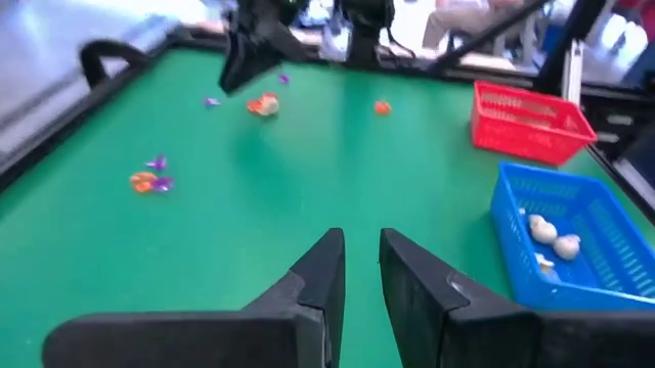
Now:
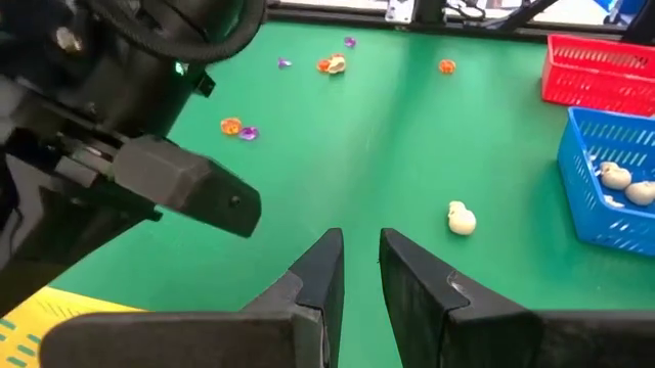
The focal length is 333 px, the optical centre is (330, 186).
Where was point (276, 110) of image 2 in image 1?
[201, 160]
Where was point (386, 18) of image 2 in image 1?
[320, 55]
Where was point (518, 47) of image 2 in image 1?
[447, 89]
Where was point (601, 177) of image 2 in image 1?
[530, 231]
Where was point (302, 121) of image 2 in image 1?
[230, 172]
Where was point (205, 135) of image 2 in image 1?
[112, 193]
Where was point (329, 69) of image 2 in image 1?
[260, 110]
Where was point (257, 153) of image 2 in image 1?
[176, 216]
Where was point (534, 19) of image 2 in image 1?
[460, 62]
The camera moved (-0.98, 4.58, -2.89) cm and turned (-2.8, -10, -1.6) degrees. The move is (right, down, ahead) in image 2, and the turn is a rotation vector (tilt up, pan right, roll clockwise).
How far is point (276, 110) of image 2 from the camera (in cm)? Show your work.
Match in image 1: (201, 160)
Lens distortion: small
Without the rotation = (201, 160) rotated by (2.8, 10, 1.6) degrees = (265, 143)
Parallax in y = 143 - 110 = 33 px
Pixels from centre = 143 - 186 = -43 px
Depth = (focal length × move down - pixels from centre × move ahead) / parallax = (333 × 4.58 - (-43) × (-2.89)) / 33 = (1525.14 - 124.27) / 33 = 1400.87 / 33 = 42.5 cm
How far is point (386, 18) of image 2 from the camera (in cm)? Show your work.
Match in image 1: (320, 55)
Lens distortion: small
Without the rotation = (320, 55) rotated by (2.8, 10, 1.6) degrees = (383, 35)
Parallax in y = 35 - 18 = 17 px
Pixels from centre = 35 - 186 = -151 px
Depth = (focal length × move down - pixels from centre × move ahead) / parallax = (333 × 4.58 - (-151) × (-2.89)) / 17 = (1525.14 - 436.39) / 17 = 1088.75 / 17 = 64.0 cm
